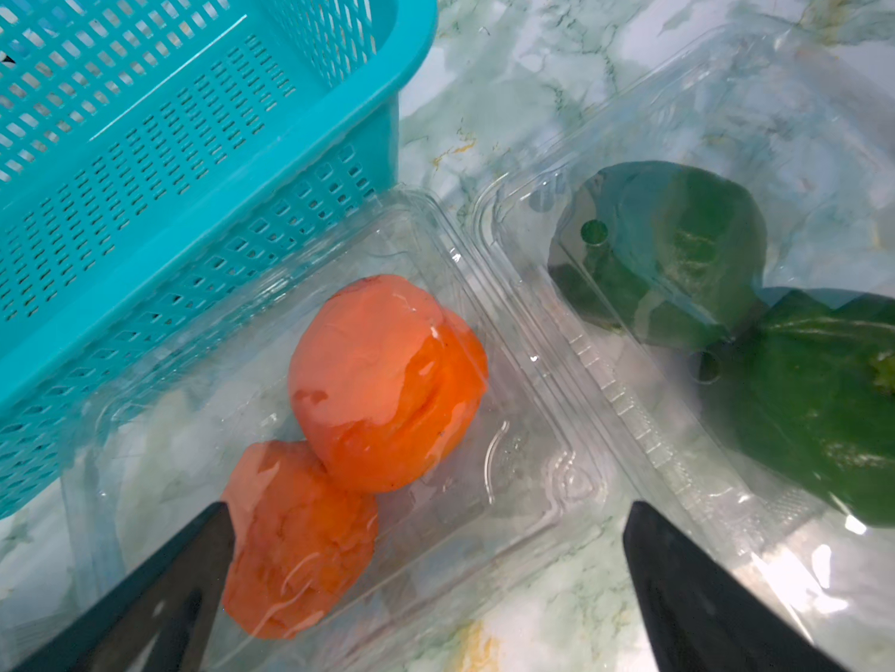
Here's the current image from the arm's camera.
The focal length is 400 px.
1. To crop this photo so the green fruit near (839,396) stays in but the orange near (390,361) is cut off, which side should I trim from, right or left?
left
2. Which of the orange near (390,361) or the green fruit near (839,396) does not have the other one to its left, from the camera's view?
the orange
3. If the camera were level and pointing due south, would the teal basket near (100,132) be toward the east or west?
east
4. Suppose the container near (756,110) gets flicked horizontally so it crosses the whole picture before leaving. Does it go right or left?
left
